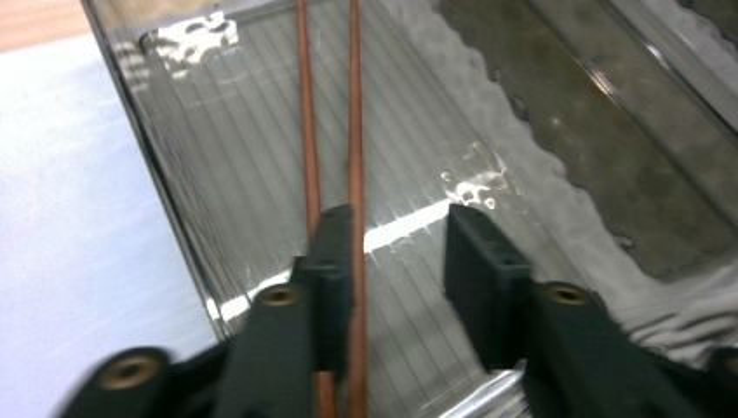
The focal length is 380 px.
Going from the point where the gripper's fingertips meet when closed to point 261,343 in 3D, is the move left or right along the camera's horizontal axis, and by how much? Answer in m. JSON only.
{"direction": "left", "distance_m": 0.026}

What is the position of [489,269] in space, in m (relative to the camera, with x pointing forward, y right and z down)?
(0.077, 0.025, 0.012)

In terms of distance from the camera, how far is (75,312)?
6.12 inches

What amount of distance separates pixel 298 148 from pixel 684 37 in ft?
0.930

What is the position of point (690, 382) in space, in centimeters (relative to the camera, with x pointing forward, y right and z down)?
(6.0, 5.1, 2.8)

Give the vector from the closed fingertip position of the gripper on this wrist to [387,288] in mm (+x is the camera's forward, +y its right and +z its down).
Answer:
(62, -1, 29)

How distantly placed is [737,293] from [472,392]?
0.155 meters

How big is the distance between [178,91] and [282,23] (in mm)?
77

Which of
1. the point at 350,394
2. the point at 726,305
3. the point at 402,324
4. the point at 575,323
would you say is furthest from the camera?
the point at 726,305

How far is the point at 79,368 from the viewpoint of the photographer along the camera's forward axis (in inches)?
5.82

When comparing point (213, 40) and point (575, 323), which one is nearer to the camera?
point (575, 323)

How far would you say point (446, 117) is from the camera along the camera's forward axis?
0.712 ft

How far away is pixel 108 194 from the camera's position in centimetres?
17.6

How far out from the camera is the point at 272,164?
19.4cm

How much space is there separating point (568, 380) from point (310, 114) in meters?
0.183

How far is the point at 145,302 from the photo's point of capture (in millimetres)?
160

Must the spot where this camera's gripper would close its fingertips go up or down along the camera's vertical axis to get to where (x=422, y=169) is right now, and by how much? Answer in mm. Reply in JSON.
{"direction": "up", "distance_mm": 29}

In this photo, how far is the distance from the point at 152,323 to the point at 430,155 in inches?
6.08

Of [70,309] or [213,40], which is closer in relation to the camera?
[70,309]

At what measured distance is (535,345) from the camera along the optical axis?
0.220ft

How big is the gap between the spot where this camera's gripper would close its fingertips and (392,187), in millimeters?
85

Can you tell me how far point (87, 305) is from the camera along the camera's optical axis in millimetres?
157

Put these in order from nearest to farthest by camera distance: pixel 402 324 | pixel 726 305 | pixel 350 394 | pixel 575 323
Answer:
pixel 575 323
pixel 350 394
pixel 402 324
pixel 726 305

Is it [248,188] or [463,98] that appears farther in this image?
[463,98]

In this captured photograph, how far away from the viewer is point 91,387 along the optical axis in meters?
0.054

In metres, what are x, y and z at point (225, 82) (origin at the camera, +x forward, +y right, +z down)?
(0.211, -0.080, -0.071)

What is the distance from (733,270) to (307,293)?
0.801 ft
